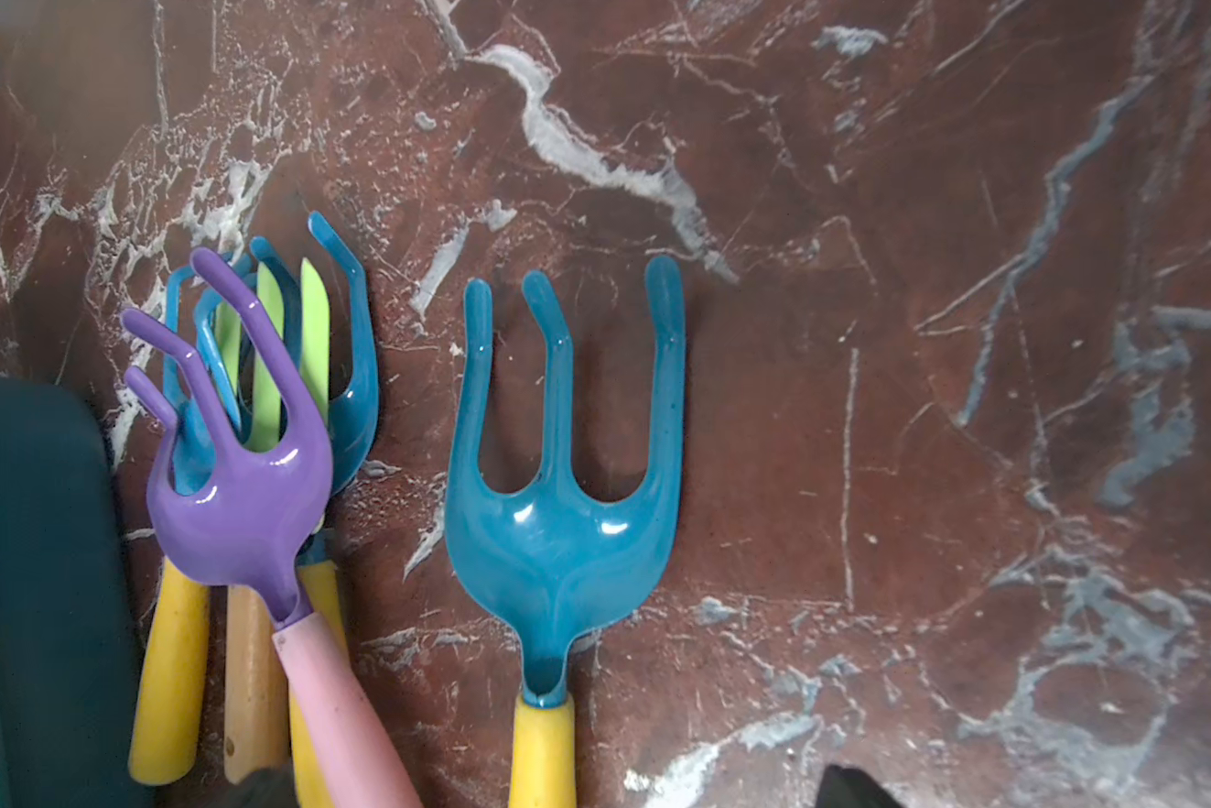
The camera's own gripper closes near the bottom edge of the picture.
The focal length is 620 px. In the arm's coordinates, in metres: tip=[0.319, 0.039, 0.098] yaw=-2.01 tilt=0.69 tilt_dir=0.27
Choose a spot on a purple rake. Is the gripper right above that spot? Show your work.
Purple rake: pixel (241, 496)
Going straight down, the gripper lands at: (704, 653)
Gap right in the image ≈ -0.148 m
Gap up in the image ≈ 0.039 m
Image right, in the arm's axes = (cos(yaw), sin(yaw)) = (cos(-2.01), sin(-2.01)) = (-0.425, -0.905)
Image up, in the arm's axes = (-sin(yaw), cos(yaw)) = (0.905, -0.425)
Move = gap right · image right + gap up · image up = -0.148 · (-0.425, -0.905) + 0.039 · (0.905, -0.425) = (0.098, 0.117) m
Target = tip + move = (0.319, 0.039) + (0.098, 0.117) = (0.417, 0.156) m
Length of the move = √(0.098² + 0.117²) = 0.153 m
Lined up (within 0.02 m)? 0.153 ≥ 0.02, so no
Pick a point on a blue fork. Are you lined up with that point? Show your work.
Blue fork: pixel (559, 553)
Going straight down, the gripper lands at: (704, 653)
Gap right in the image ≈ -0.038 m
Gap up in the image ≈ 0.025 m
Image right, in the arm's axes = (cos(yaw), sin(yaw)) = (cos(-2.01), sin(-2.01)) = (-0.425, -0.905)
Image up, in the arm's axes = (-sin(yaw), cos(yaw)) = (0.905, -0.425)
Move = gap right · image right + gap up · image up = -0.038 · (-0.425, -0.905) + 0.025 · (0.905, -0.425) = (0.039, 0.024) m
Target = tip + move = (0.319, 0.039) + (0.039, 0.024) = (0.358, 0.063) m
Length of the move = √(0.039² + 0.024²) = 0.046 m
Lined up (within 0.02 m)? 0.046 ≥ 0.02, so no
